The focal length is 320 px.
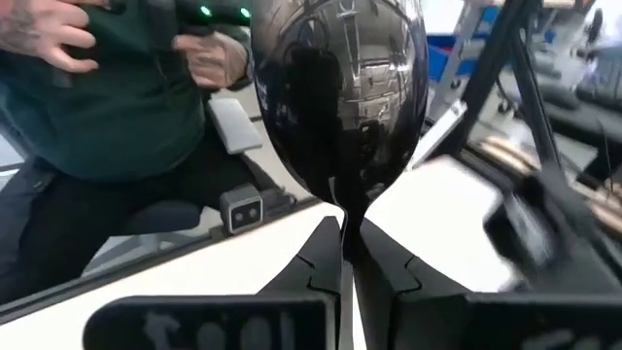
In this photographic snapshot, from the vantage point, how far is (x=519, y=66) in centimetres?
47.3

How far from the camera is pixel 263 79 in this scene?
8.9cm

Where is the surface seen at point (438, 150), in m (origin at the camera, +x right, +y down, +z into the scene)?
(0.236, -0.051, 0.604)

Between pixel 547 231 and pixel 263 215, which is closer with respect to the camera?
pixel 547 231

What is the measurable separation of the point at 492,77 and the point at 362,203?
0.525 meters

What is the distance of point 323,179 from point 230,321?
6.0 cm

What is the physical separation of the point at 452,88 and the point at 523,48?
2.050 meters

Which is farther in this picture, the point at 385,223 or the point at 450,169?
the point at 450,169

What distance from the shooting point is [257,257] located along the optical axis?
377 mm

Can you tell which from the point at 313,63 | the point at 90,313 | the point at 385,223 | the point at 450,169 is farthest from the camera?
the point at 450,169

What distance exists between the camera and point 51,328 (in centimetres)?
25.7

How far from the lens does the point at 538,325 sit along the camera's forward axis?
36 millimetres

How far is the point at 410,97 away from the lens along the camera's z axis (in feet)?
0.282

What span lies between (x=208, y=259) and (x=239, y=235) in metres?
0.049

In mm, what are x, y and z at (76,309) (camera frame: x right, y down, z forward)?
(-205, 114, 271)

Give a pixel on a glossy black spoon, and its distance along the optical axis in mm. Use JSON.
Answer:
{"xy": [341, 87], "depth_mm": 82}

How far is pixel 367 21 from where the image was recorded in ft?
0.263

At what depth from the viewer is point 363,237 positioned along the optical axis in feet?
0.287
